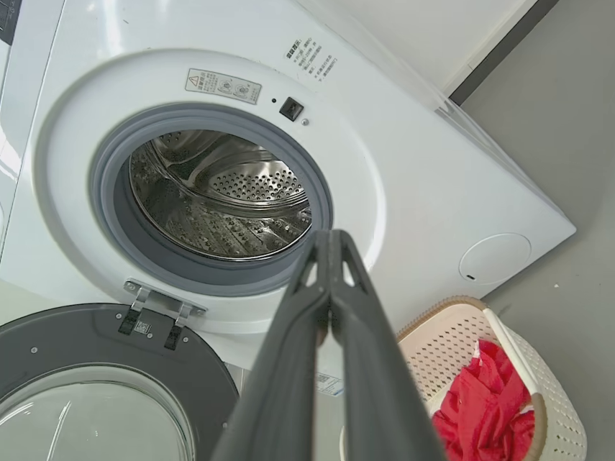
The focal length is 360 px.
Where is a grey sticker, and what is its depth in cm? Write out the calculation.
Pixel: (206, 81)
Edge pixels: (187, 78), (259, 93)
Apparent size = √((259 - 187)² + (93 - 78)²) = 74 px
True size ≈ 8.1 cm
Distance from the camera = focal length × true size / apparent size = 360 × 8.1 / 74 = 39.4 cm
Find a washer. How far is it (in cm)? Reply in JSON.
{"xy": [168, 128], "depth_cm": 43.2}
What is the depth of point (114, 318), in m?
0.56
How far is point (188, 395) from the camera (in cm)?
56.6
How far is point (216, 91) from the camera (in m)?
0.41
